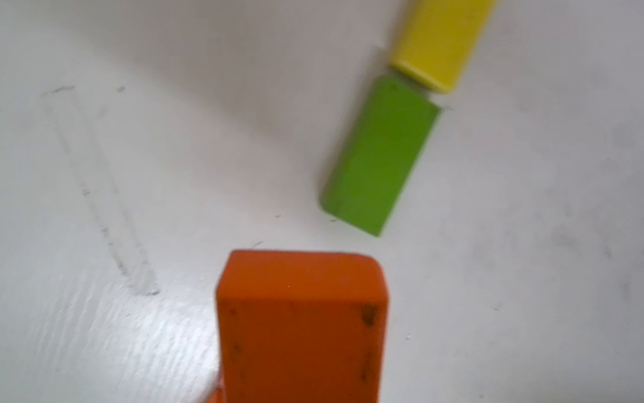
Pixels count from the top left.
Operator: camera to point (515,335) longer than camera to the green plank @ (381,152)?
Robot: Yes
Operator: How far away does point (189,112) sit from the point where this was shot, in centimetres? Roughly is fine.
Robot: Approx. 16 cm
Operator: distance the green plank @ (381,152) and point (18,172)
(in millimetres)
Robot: Approx. 149 mm
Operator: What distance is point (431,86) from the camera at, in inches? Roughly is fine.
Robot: Approx. 7 in
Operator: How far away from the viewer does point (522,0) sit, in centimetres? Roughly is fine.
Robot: Approx. 19 cm
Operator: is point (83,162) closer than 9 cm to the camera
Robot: No
